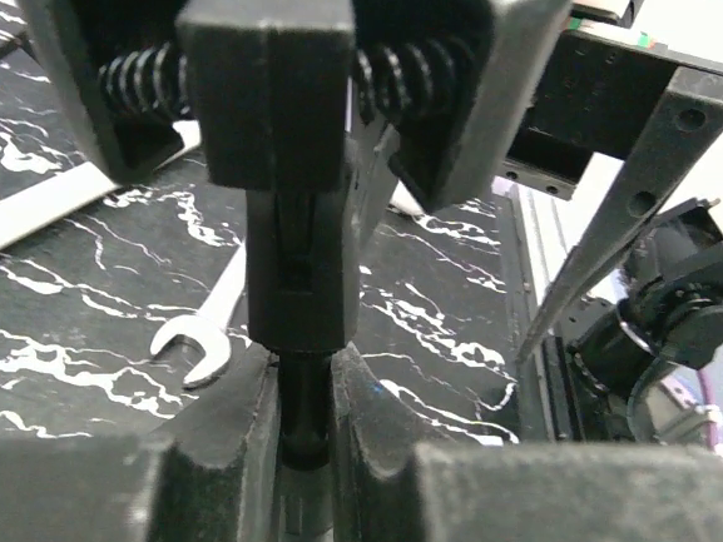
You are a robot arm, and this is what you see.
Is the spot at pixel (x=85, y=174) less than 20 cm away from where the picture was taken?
No.

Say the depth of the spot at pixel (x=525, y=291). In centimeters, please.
~52 cm.

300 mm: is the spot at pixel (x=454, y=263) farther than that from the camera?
Yes.

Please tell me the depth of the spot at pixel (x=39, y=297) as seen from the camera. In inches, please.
~13 in.

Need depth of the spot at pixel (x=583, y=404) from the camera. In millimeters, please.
~426 mm.

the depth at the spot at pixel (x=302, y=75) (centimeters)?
~6 cm.

